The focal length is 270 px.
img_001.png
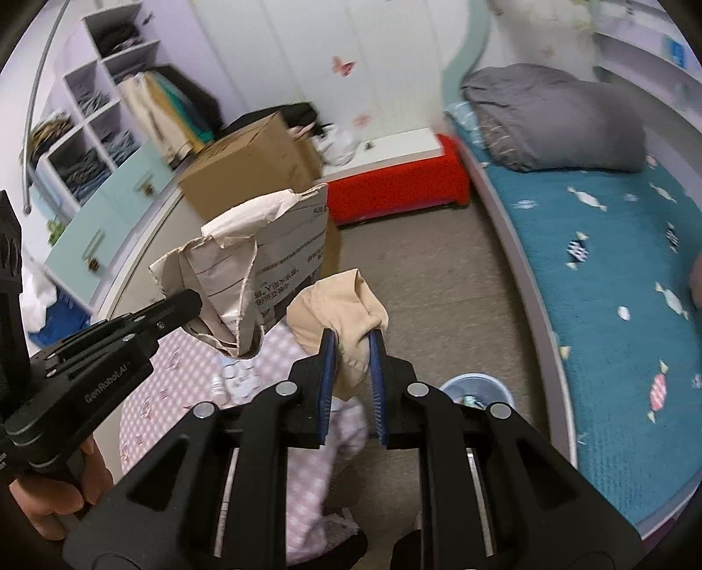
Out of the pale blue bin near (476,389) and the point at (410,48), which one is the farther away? the point at (410,48)
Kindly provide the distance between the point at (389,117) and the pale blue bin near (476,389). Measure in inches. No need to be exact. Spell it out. fifty-seven inches
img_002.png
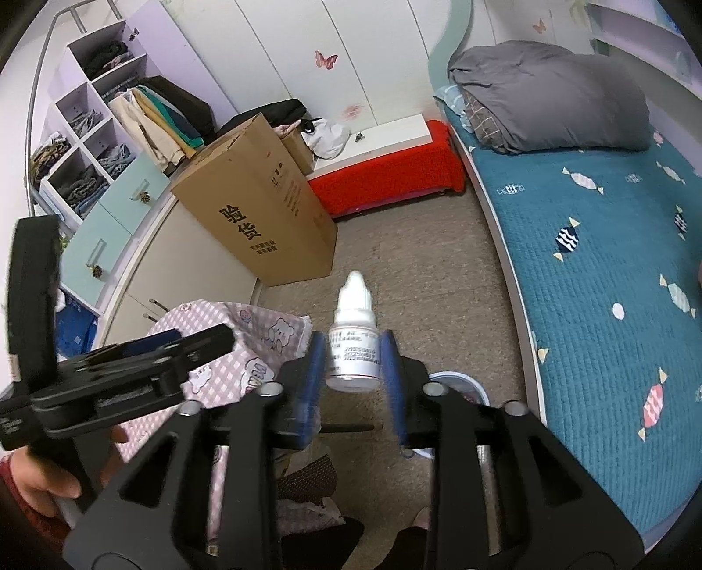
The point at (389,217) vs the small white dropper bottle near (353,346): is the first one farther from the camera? yes
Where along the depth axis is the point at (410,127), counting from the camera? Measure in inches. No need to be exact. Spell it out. fifty inches
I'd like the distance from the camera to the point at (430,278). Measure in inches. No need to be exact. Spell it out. forty-seven inches
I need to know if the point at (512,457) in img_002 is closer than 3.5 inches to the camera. yes
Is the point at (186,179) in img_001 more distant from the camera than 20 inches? yes
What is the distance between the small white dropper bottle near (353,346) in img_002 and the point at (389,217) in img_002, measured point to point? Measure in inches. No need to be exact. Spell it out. fifty-seven inches
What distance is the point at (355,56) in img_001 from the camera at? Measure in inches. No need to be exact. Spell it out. forty-four inches
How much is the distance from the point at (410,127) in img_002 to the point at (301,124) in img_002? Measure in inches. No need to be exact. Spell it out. twenty-three inches
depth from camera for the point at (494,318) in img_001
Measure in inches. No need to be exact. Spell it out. forty inches
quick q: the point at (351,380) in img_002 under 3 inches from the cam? no
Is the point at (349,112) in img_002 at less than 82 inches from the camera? yes
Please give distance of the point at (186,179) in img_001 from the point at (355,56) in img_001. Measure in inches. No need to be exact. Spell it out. forty-one inches
